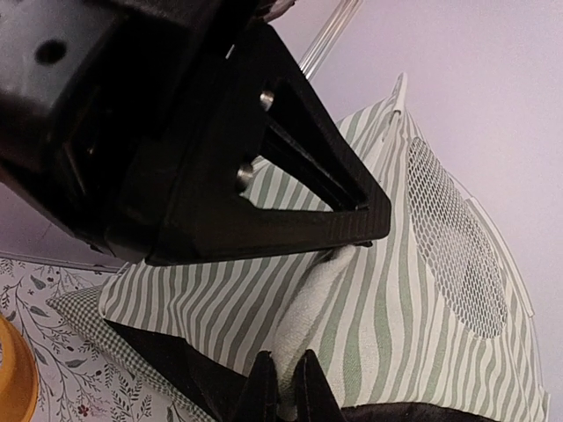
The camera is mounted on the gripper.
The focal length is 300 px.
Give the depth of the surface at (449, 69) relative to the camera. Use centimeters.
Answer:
Somewhere near 44.8 cm.
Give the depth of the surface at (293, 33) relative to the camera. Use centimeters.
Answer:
Somewhere near 56.9 cm.
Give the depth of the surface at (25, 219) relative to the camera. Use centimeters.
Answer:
Somewhere near 39.7 cm.
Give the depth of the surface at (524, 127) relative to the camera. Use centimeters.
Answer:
Somewhere near 35.7 cm.
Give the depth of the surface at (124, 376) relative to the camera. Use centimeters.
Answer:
Somewhere near 31.5 cm.
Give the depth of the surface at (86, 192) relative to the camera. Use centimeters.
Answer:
Somewhere near 4.6 cm.
